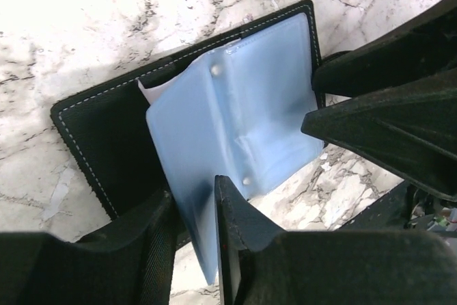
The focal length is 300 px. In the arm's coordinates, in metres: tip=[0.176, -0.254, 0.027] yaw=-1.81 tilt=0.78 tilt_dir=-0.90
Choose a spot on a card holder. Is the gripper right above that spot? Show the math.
Card holder: at (98, 117)
Going straight down, the gripper lands at: (198, 181)
Offset right in the picture ≈ -0.042 m
Offset up in the picture ≈ 0.035 m
Picture right, in the arm's axes = (cos(yaw), sin(yaw)) = (cos(-1.81), sin(-1.81)) = (-0.237, -0.972)
Picture up, in the arm's axes = (-sin(yaw), cos(yaw)) = (0.972, -0.237)
Move = offset right · picture right + offset up · picture up = -0.042 · (-0.237, -0.972) + 0.035 · (0.972, -0.237) = (0.044, 0.033) m
Goal = tip + move = (0.176, -0.254) + (0.044, 0.033) = (0.220, -0.221) m
Distance to move = √(0.044² + 0.033²) = 0.055 m
Lined up (within 0.02 m)? 0.055 ≥ 0.02, so no
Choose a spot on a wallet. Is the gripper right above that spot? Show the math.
Wallet: at (236, 118)
Going straight down, the gripper lands at: (198, 181)
Offset right in the picture ≈ 0.029 m
Offset up in the picture ≈ 0.028 m
Picture right, in the arm's axes = (cos(yaw), sin(yaw)) = (cos(-1.81), sin(-1.81)) = (-0.237, -0.972)
Picture up, in the arm's axes = (-sin(yaw), cos(yaw)) = (0.972, -0.237)
Move = offset right · picture right + offset up · picture up = 0.029 · (-0.237, -0.972) + 0.028 · (0.972, -0.237) = (0.020, -0.035) m
Goal = tip + move = (0.176, -0.254) + (0.020, -0.035) = (0.196, -0.289) m
Distance to move = √(0.020² + (-0.035)²) = 0.040 m
Lined up (within 0.02 m)? 0.040 ≥ 0.02, so no
